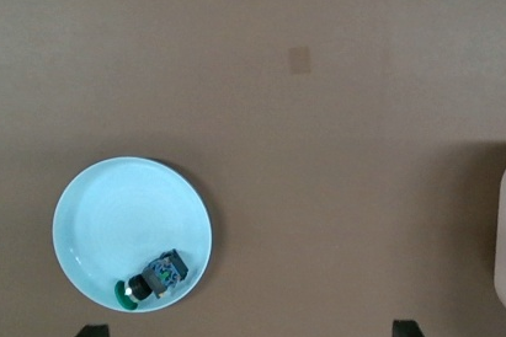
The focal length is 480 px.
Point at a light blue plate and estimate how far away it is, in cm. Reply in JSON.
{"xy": [128, 209], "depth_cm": 56.2}
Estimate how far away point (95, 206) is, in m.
0.562
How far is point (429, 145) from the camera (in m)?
0.544
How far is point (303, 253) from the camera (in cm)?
56.4
